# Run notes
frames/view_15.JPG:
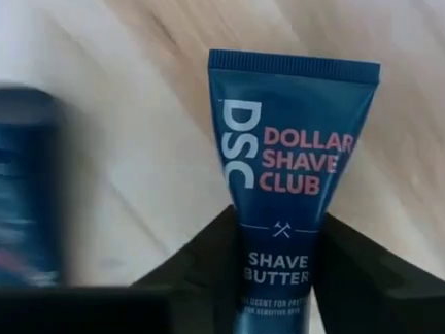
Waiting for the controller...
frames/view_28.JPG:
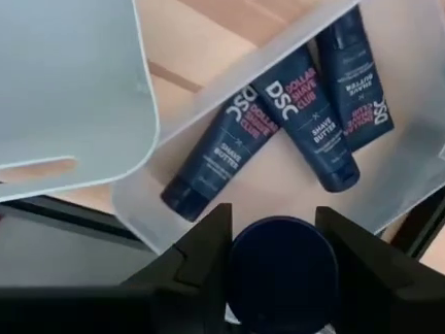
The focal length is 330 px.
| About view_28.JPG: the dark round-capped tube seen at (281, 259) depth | 7.8 cm. |
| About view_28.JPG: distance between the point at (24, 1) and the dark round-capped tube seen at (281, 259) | 18.8 cm. |
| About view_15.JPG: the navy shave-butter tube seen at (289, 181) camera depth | 7.9 cm. |
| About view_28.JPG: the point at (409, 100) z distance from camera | 22.0 cm. |
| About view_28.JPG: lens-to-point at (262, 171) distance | 24.5 cm. |
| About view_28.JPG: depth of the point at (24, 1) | 17.9 cm. |
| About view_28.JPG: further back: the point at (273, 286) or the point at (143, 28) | The point at (143, 28). |
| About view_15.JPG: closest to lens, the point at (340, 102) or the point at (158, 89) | The point at (340, 102). |
